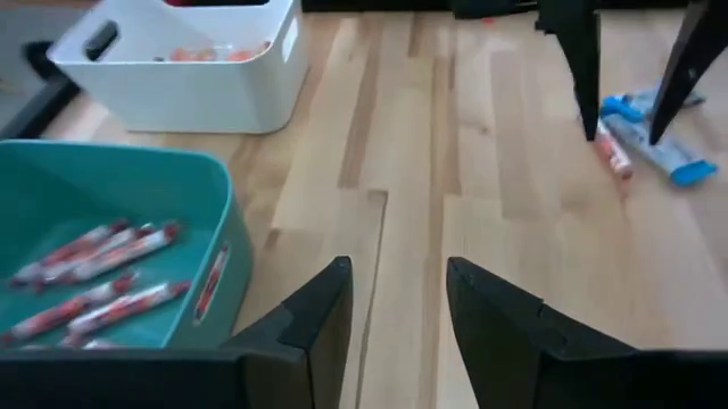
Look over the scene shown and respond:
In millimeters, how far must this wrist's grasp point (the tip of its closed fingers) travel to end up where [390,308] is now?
140

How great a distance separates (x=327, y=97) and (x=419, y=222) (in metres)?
0.17

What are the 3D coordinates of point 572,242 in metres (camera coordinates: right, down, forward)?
(0.145, 0.025, 0.258)

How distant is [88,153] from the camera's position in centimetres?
24.1

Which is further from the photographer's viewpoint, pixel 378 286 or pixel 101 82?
pixel 101 82

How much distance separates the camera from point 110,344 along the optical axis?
0.774 feet

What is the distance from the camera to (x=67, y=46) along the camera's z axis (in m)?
0.32

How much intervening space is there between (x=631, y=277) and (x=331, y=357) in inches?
9.68

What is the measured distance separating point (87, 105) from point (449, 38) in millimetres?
402

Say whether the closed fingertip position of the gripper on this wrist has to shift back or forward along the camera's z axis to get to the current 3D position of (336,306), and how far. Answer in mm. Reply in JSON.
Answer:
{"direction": "back", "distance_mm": 33}

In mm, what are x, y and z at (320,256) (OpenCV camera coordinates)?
(-34, 35, 267)

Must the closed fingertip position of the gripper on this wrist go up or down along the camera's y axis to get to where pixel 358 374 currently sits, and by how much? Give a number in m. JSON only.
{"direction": "down", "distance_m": 0.081}

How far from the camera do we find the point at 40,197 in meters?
0.27

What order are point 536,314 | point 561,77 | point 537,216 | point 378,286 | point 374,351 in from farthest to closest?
point 561,77
point 537,216
point 378,286
point 374,351
point 536,314

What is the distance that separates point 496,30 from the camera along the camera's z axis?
1.356 feet

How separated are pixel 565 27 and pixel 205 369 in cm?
22.0

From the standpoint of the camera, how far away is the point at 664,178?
282 millimetres

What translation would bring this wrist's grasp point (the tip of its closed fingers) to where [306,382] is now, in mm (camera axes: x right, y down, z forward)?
(-20, 8, -52)

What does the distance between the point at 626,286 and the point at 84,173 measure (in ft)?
1.23

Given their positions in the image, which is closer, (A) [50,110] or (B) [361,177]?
(B) [361,177]

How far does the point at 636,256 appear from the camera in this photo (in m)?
0.25

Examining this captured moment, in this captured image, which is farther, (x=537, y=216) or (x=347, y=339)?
(x=537, y=216)

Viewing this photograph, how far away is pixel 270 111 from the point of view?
1.065ft

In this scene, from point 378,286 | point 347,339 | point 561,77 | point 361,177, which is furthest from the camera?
point 561,77

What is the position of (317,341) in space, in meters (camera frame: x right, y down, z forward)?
(-0.009, 0.023, 0.063)

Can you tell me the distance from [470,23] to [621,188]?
25.8 centimetres

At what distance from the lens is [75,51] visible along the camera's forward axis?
32.0cm
